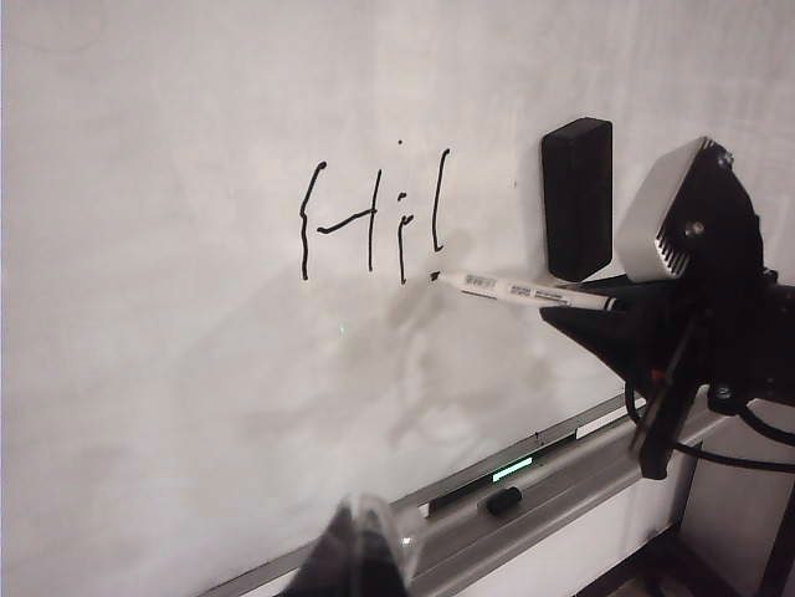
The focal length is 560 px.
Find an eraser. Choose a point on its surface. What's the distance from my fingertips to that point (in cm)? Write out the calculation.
Where the fingertips would meet: pixel (352, 526), depth ≈ 9.5 cm
Eraser: pixel (578, 199), depth ≈ 42.7 cm
Forward = object depth − fingertip depth = 42.7 − 9.5 = 33.2 cm
Right of the fingertips ≈ 13.8 cm
Down from the fingertips ≈ -11.4 cm
Total distance = √(forward² + right² + down²) = √(33.2² + 13.8² + (-11.4)²) = 37.7 cm
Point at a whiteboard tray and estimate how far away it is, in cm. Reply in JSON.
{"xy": [547, 479], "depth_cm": 56.4}
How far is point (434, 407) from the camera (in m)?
0.462
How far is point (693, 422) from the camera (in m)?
0.645
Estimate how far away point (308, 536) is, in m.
0.436
